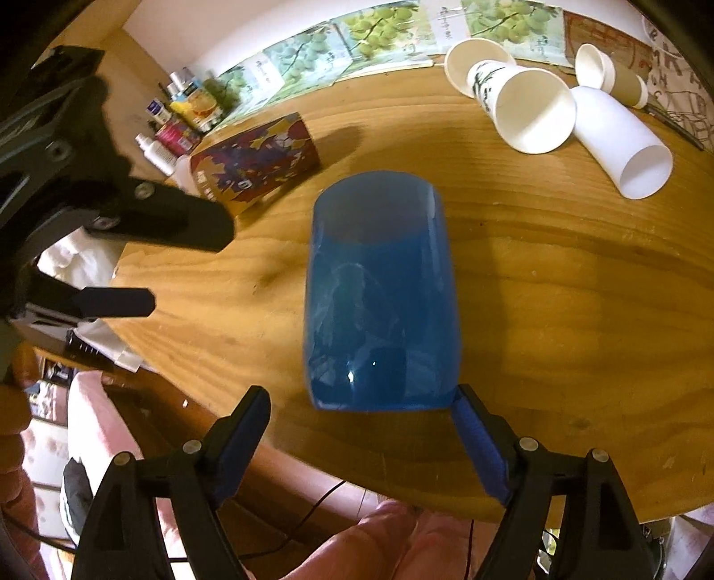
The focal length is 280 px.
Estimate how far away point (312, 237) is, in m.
0.120
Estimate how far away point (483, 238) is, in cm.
14.9
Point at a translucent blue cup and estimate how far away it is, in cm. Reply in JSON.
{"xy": [382, 295], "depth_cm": 9.8}
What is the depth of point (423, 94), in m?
0.224
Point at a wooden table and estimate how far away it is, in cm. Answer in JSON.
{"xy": [558, 312], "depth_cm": 12.0}
